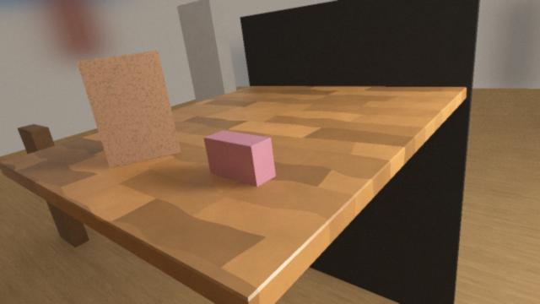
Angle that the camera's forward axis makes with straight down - 70 degrees
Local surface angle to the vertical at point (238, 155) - 0 degrees
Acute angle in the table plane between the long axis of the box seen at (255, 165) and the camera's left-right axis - 42 degrees
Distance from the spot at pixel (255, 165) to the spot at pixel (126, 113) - 285 millimeters
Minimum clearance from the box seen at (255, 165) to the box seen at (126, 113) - 137 millimeters
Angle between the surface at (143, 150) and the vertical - 0 degrees
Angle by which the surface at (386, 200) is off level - 90 degrees
